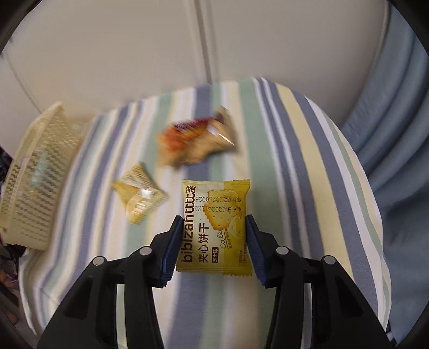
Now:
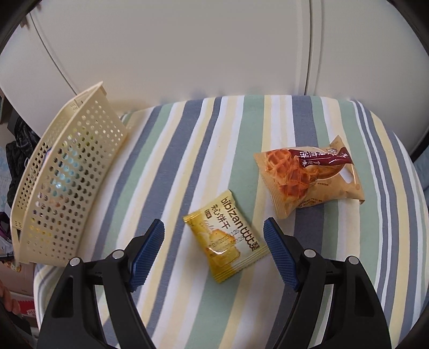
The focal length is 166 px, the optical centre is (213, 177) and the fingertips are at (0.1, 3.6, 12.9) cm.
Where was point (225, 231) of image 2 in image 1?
[133, 185]
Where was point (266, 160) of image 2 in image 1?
[161, 135]
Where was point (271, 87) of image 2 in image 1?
[178, 84]
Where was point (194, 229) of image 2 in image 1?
[117, 190]
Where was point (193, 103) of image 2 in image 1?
[125, 108]
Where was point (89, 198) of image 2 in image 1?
[56, 190]
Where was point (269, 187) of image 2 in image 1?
[162, 152]
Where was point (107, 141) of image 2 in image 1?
[67, 146]
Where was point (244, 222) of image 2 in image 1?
[146, 178]
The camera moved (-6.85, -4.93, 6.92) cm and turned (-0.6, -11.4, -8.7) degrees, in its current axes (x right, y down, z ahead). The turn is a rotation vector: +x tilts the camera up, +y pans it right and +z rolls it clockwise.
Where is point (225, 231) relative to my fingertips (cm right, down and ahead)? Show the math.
Match in image 1: (133, 185)
Lens distortion: small
Without the rotation = (133, 185) rotated by (0.6, 11.4, 8.7) degrees = (170, 174)
Shift in y = 174 - 231 = -57 px
Pixels from centre = 174 - 177 = -3 px
Depth = (focal length × move down - pixels from centre × move ahead) / shift = (166 × (-4.93) - (-3) × 6.92) / (-57) = (-818.38 - (-20.76)) / (-57) = -797.62 / (-57) = 14.0 cm
Right of the camera = (x - centre x) × depth / focal length = (225 - 213) × 14.0 / 166 = 1.0 cm
Down from the camera = (y - centre y) × depth / focal length = (231 - 177) × 14.0 / 166 = 4.6 cm
From the fingertips = (right, down, depth) - fingertips = (1.0, 4.6, 14.0) - (0.1, 3.6, 12.9) = (0.9, 1.0, 1.1) cm
If I closed now, would that point be between the fingertips? maybe
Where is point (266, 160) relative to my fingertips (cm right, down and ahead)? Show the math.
Match in image 1: (161, 135)
Lens distortion: too large to triangulate
Depth by eye ≈ 15.1 cm
Right of the camera = (x - centre x) × depth / focal length = (266 - 213) × 15.1 / 166 = 4.8 cm
Down from the camera = (y - centre y) × depth / focal length = (160 - 177) × 15.1 / 166 = -1.5 cm
From the fingertips = (right, down, depth) - fingertips = (4.8, -1.5, 15.1) - (0.1, 3.6, 12.9) = (4.7, -5.1, 2.2) cm
If I closed now, would that point be between the fingertips? no
